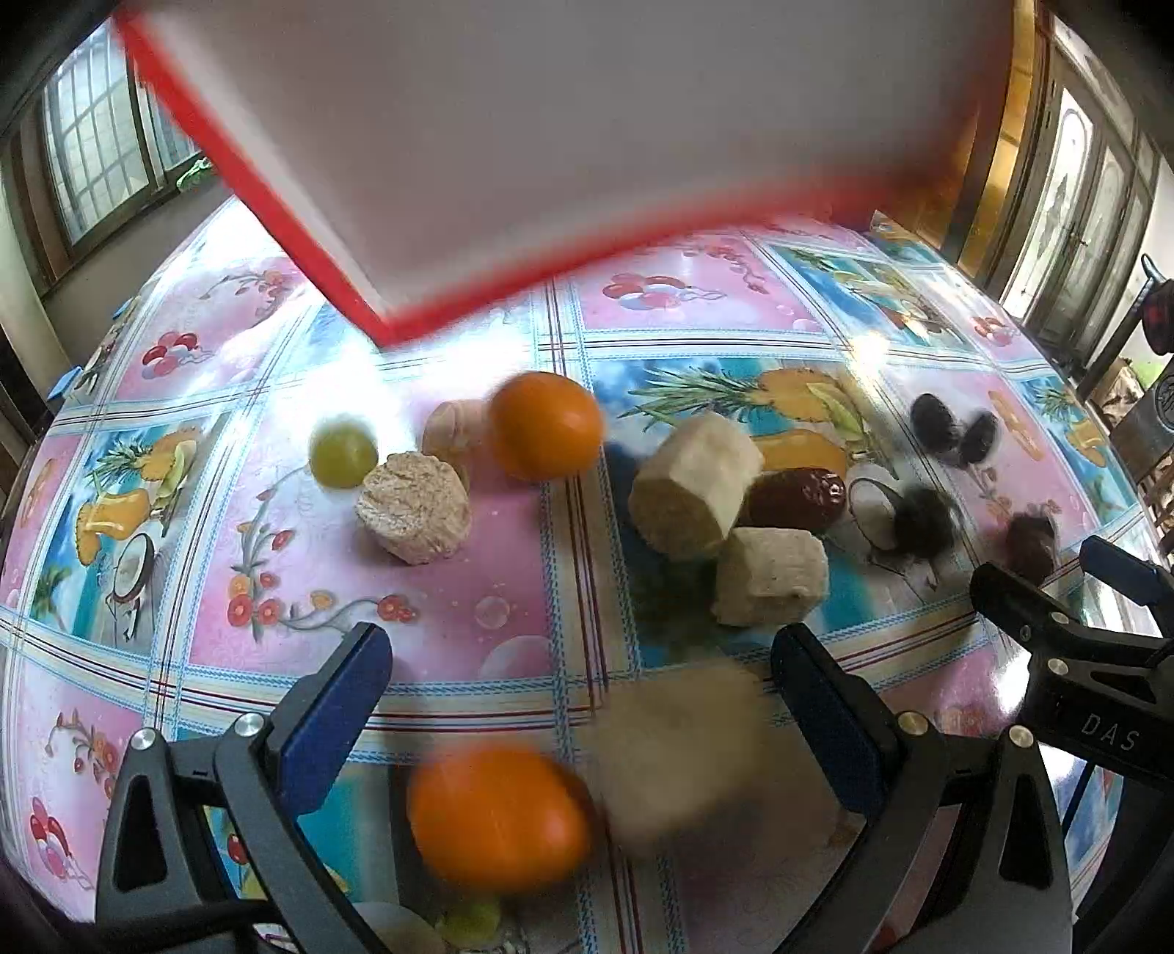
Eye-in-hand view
Looking at this photo, which side of the pale sugarcane chunk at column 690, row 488 holds the green grape at column 344, row 455, left or right?
[A] left [B] right
[A] left
If a robot misplaced the pale sugarcane chunk onto the green grape at column 344, row 455's location, which direction in the image fixes it, right or left?
[A] right [B] left
[A] right
